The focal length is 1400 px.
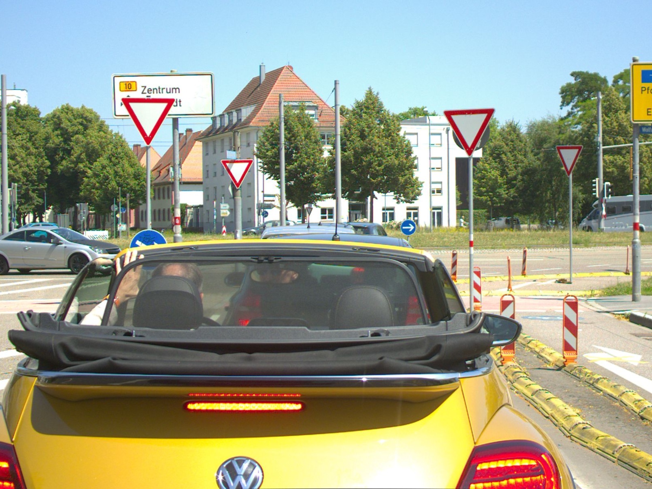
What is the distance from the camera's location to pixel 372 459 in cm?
342

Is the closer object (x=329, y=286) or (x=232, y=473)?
(x=232, y=473)

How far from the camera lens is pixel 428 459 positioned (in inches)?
136

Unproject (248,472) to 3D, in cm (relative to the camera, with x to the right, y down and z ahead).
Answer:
(-19, 54, 336)

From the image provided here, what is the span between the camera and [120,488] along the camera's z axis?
3343 mm

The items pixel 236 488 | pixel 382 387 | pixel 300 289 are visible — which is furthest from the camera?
pixel 300 289

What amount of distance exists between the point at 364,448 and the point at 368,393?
0.65 ft

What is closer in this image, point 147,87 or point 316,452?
point 316,452

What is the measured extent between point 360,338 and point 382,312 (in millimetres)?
114

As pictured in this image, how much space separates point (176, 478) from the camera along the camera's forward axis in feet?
11.0

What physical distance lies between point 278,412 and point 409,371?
20.4 inches

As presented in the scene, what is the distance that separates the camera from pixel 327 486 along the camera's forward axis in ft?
10.9

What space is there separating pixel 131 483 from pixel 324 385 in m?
0.56

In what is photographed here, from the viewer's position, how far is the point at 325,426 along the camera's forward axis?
3492mm

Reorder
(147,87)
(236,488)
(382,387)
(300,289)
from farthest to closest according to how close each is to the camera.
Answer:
(147,87)
(300,289)
(382,387)
(236,488)

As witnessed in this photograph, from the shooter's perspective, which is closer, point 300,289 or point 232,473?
point 232,473

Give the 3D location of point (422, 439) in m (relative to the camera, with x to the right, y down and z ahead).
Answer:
(0.24, 0.48, 3.50)

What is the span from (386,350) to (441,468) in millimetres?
480

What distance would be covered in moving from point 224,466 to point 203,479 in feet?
0.20

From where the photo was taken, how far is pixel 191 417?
344 centimetres

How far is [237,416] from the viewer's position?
3.39 meters

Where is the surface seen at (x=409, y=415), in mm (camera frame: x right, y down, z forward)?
(207, 422, 3463)

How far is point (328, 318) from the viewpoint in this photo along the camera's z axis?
464cm
